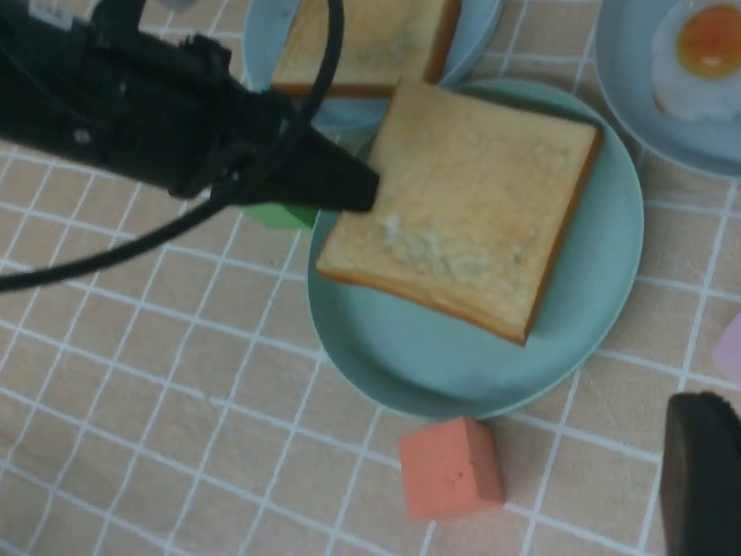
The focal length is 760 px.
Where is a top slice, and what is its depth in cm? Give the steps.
Pixel: (482, 163)
Edge pixels: (420, 304), (496, 104)
Apparent size = sqrt((496 - 420)^2 + (304 - 104)^2) = 214 px
Actual size: about 11.1 cm
Depth = focal length * actual size / apparent size = 760 * 11.1 / 214 = 39.4 cm
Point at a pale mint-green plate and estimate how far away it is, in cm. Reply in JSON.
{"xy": [442, 371], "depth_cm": 39.7}
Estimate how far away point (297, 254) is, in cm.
46.7
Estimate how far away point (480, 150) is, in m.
0.385
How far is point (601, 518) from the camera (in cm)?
34.2
